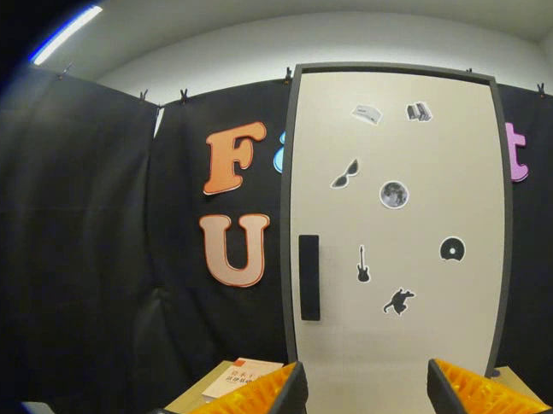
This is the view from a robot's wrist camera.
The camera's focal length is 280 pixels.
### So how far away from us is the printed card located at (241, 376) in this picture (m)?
0.648

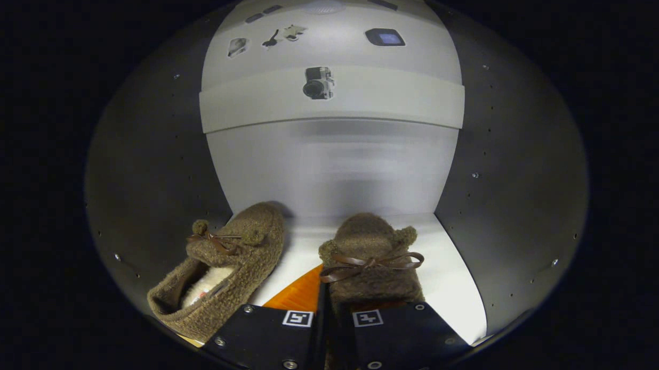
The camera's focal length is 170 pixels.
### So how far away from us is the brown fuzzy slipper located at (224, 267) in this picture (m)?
0.106

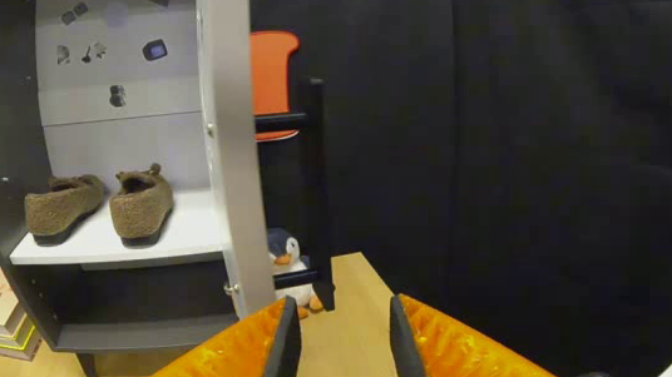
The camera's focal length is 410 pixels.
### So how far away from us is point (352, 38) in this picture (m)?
0.986

